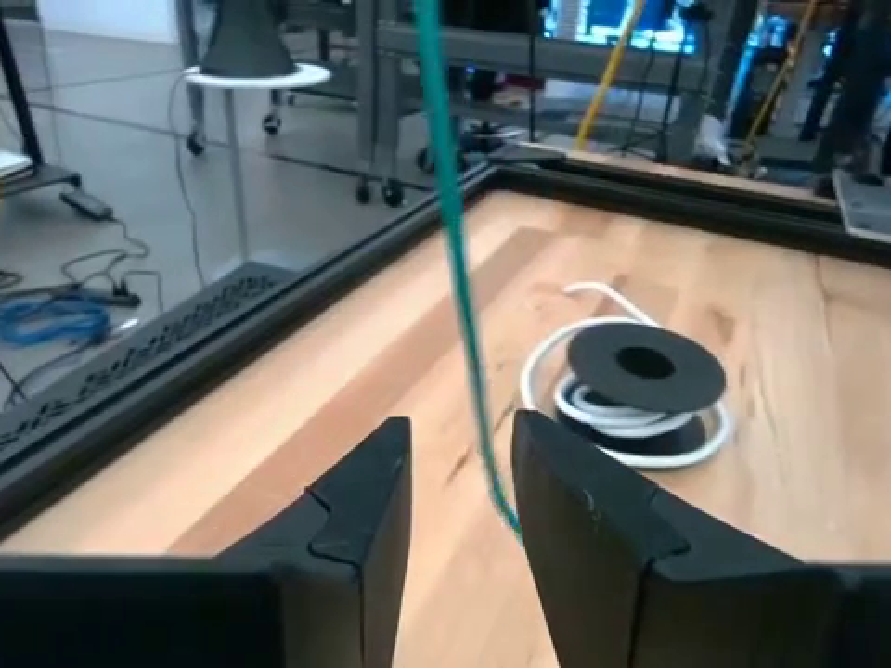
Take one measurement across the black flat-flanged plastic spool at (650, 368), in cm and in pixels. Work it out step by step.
Real size ~ 6.5 cm
Opposite edges: (569, 352), (724, 383)
Size in the image = sqrt((724 - 569)**2 + (383 - 352)**2) = 158 px
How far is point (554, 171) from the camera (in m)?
0.57
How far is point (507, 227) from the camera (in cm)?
48.5
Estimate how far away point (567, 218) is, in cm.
50.6
